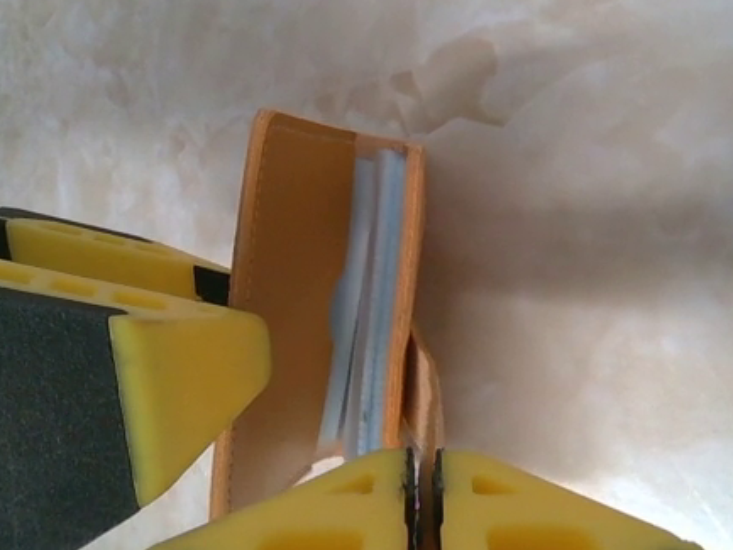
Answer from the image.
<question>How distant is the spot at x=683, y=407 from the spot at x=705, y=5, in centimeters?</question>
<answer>9.2 centimeters.</answer>
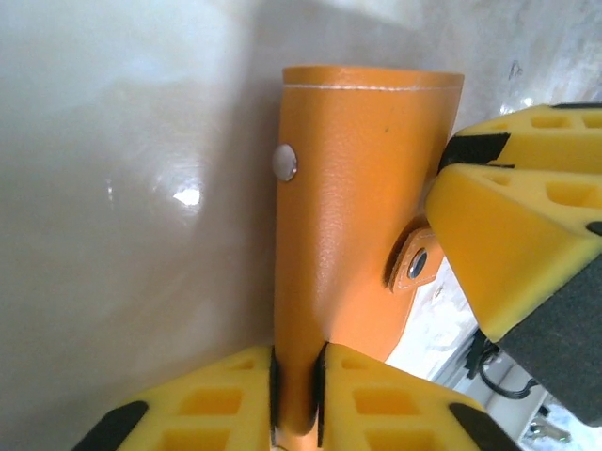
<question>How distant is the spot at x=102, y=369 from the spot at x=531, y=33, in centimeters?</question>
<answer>19.1 centimeters.</answer>
